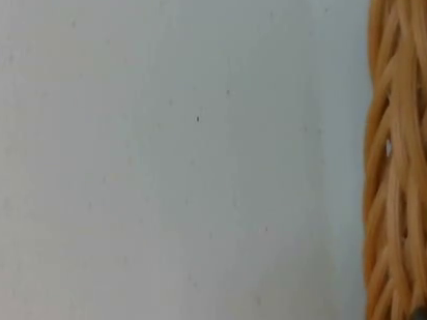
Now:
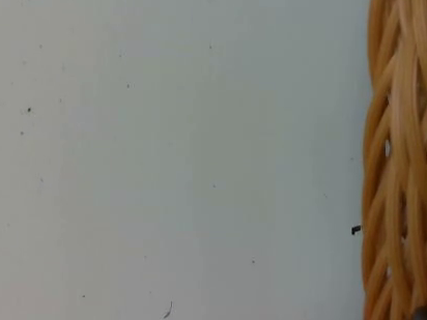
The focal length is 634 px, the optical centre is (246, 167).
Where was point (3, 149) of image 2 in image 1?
out of view
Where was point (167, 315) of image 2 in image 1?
out of view
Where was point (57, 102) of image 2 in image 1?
out of view
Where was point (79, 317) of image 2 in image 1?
out of view
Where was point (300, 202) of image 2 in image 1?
out of view
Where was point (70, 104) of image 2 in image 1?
out of view
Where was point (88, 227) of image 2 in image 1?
out of view
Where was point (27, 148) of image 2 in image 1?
out of view
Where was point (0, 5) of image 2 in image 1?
out of view
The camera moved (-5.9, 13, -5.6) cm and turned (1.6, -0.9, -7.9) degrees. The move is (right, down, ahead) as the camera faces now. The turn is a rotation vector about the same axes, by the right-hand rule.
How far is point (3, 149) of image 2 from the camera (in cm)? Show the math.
In image 1: out of view, so can't triangulate
Estimated depth ~ 20.2 cm
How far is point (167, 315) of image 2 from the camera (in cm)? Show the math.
In image 1: out of view, so can't triangulate
Estimated depth ~ 23.8 cm
